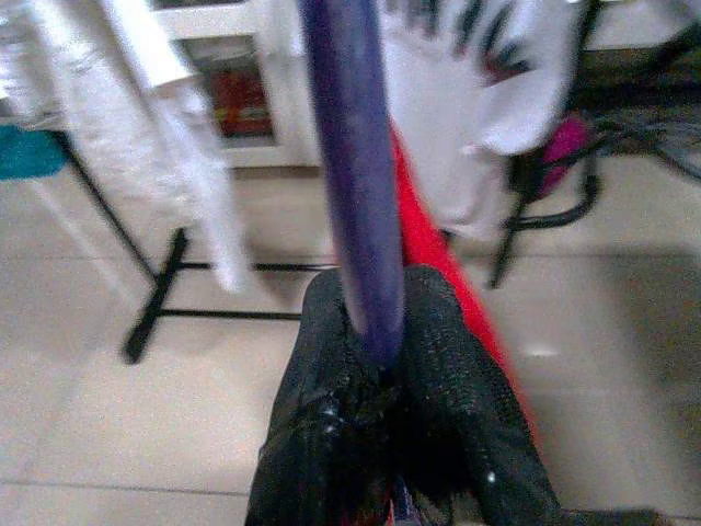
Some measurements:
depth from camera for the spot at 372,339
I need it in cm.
6.3 cm
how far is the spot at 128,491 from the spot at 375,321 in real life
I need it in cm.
91.5 cm
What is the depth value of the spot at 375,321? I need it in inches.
2.4 in
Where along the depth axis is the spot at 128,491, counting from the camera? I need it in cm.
77.5 cm
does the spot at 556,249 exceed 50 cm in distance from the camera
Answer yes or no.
yes
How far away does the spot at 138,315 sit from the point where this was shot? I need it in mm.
968 mm
